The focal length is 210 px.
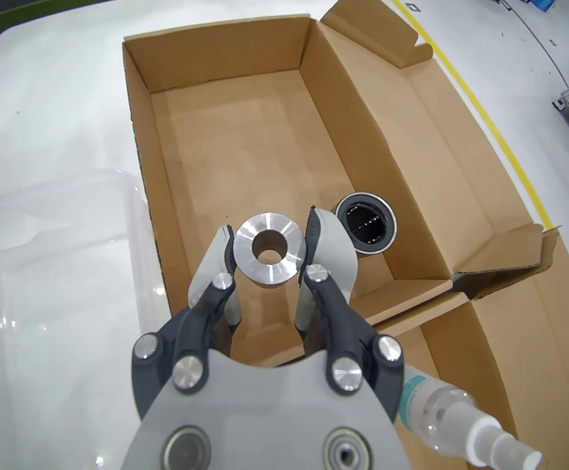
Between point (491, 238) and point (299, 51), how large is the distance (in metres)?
0.350

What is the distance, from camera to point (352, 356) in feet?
0.200

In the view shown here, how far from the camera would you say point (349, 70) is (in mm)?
218

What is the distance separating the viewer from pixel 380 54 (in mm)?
299

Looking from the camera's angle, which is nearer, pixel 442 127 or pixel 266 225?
pixel 266 225

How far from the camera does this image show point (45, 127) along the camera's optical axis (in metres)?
0.235

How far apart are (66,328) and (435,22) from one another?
2729 mm

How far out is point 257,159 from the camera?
24.8cm

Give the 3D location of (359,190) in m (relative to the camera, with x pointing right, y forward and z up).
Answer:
(0.096, 0.243, 0.043)

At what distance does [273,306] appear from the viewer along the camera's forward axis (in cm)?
20.8

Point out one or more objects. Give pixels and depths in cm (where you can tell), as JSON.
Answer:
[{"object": "silver metal ring", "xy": [269, 254]}, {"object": "small clear spray bottle", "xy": [440, 412]}, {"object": "black cylindrical bearing", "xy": [365, 221], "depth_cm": 17.6}]

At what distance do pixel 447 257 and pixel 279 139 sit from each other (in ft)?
0.696

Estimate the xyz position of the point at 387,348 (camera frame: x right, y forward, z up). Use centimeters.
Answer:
(3.7, 6.8, -4.0)

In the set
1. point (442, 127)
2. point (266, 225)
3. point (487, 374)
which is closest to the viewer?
point (266, 225)

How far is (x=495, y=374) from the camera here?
152 millimetres

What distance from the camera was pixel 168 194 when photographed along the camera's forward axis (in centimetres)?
21.5

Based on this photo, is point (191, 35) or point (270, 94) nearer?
point (191, 35)

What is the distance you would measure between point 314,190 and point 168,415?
0.226m
